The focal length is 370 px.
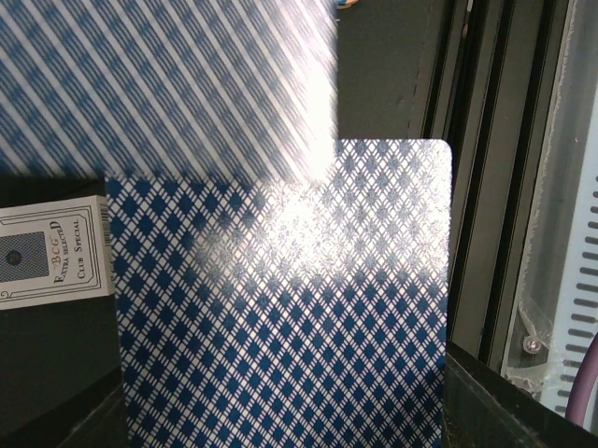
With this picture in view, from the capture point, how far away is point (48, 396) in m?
0.247

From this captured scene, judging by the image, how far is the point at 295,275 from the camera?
2.68 inches

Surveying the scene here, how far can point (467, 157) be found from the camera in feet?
0.858

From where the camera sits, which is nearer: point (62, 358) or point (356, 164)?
point (356, 164)

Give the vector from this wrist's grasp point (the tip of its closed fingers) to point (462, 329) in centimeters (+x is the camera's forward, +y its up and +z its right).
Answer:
(16.1, -3.9, 11.4)

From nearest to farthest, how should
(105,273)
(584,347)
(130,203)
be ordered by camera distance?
(130,203), (105,273), (584,347)

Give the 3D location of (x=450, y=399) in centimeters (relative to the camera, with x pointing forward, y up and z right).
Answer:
(7.7, -3.6, 3.2)

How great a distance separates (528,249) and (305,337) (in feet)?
0.811

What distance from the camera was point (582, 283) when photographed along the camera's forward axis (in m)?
0.259

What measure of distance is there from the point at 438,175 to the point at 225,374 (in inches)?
2.18

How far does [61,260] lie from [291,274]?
0.221m

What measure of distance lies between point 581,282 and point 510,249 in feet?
0.185

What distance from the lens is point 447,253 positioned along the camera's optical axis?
0.242 feet

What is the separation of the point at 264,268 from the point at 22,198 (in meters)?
0.259

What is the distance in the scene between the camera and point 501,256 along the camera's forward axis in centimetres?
26.0

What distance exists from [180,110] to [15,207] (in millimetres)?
234

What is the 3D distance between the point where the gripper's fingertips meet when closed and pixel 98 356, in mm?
214

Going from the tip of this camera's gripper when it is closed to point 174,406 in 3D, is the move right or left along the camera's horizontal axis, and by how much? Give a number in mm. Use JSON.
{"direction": "left", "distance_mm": 23}

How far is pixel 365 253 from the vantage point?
70 mm

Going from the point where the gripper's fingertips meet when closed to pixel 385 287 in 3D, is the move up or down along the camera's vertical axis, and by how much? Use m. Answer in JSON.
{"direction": "up", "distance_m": 0.021}

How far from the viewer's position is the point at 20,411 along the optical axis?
0.246m

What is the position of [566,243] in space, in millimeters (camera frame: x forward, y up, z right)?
(259, -12, 191)

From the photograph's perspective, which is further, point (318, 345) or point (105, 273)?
point (105, 273)

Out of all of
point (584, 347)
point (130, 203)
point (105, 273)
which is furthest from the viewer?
point (584, 347)

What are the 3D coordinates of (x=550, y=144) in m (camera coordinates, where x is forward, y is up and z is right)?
(0.260, 0.059, 0.180)

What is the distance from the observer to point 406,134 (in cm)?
26.0

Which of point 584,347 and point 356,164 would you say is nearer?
point 356,164
